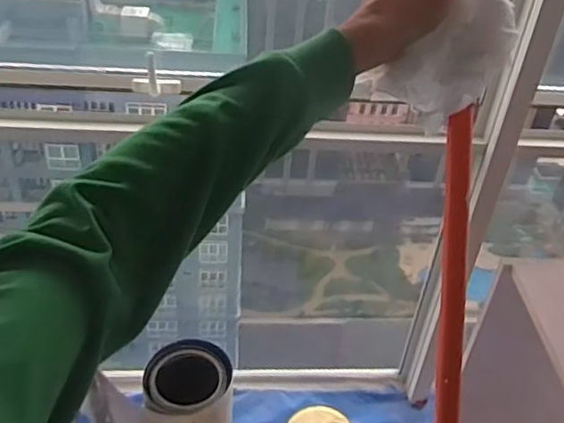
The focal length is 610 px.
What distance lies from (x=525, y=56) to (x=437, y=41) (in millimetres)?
834

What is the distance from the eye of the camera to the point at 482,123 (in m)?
1.31

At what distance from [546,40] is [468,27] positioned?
2.666 feet

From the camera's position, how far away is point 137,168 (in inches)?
14.87

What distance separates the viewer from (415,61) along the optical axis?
0.47 m

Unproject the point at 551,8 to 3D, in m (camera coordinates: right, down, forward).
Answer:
(0.510, -0.384, 1.113)

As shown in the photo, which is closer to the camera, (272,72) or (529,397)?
(272,72)

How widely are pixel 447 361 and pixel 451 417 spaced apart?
43mm

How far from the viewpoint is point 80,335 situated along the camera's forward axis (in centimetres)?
32.8

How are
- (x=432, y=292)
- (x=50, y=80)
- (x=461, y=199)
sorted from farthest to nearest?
1. (x=50, y=80)
2. (x=432, y=292)
3. (x=461, y=199)

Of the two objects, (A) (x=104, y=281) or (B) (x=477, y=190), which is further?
(B) (x=477, y=190)

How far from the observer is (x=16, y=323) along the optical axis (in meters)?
0.29

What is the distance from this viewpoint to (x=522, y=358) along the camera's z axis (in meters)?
1.72

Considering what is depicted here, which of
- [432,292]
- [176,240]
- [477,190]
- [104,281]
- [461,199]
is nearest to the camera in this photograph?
[104,281]

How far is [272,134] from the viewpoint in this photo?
0.41 m

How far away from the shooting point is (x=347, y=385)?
1927 millimetres

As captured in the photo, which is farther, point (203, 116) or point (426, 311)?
point (426, 311)

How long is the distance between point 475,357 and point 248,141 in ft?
5.41

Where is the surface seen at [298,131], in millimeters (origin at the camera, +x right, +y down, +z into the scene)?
(12, -57, 425)

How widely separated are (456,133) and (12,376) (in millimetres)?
358

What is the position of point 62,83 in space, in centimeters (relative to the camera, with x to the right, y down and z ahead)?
(-66.9, -39.5, 186.8)

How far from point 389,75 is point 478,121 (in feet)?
3.00

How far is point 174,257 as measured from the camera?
1.308 ft
